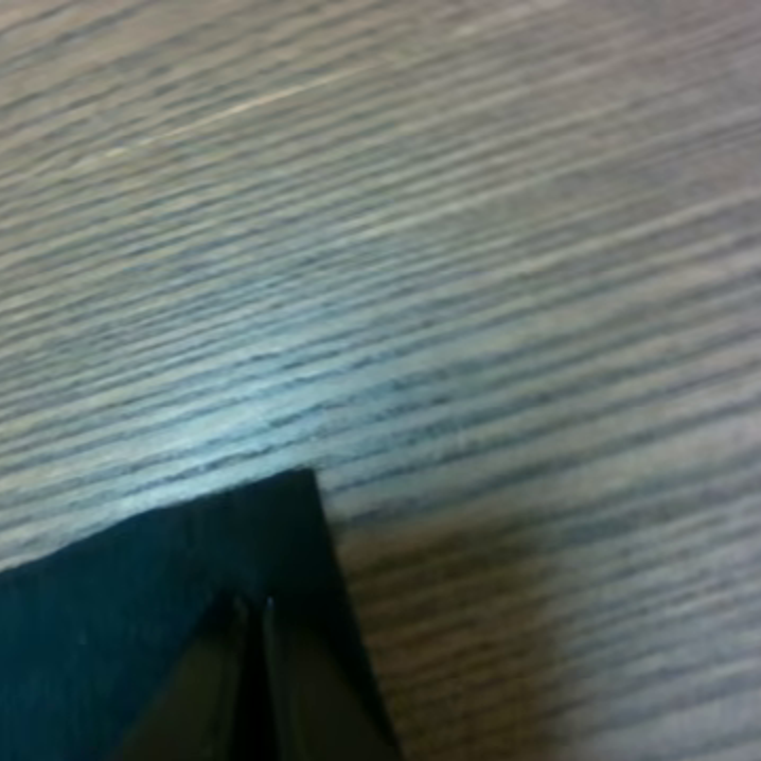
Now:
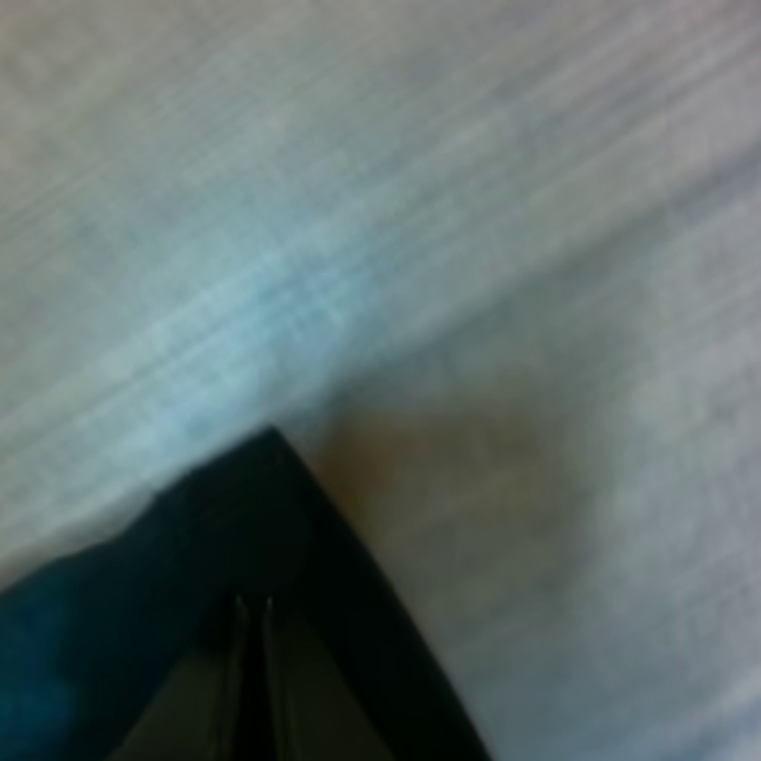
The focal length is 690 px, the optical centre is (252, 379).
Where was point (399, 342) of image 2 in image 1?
[566, 502]
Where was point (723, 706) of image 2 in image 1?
out of view
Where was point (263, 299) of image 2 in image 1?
[397, 404]
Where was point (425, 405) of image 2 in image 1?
[587, 596]
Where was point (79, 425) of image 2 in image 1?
[119, 502]
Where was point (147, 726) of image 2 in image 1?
on the gripper
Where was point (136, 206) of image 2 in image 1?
[263, 253]
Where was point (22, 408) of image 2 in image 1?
[52, 461]
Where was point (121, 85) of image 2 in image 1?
[280, 116]
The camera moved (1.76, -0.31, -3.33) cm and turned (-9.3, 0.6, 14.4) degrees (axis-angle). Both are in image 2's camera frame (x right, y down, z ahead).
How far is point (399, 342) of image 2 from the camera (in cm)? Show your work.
Match in image 1: (566, 502)
Lens distortion: small
With the camera's turn undone = (566, 502) rotated by (9.3, -0.6, -14.4) degrees = (562, 310)
Parallax in x = 562 − 399 = 163 px
Pixels from centre = 562 − 252 = 310 px
Depth = (focal length × move right − pixels from centre × move ahead) ÷ parallax = (690 × 1.76 − 310 × (-3.33)) ÷ 163 = (1214.4 − (-1032.3)) ÷ 163 = 2246.7 ÷ 163 = 13.8 cm
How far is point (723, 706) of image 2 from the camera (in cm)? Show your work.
Match in image 1: out of view, so can't triangulate
Depth by eye ≈ 12.3 cm
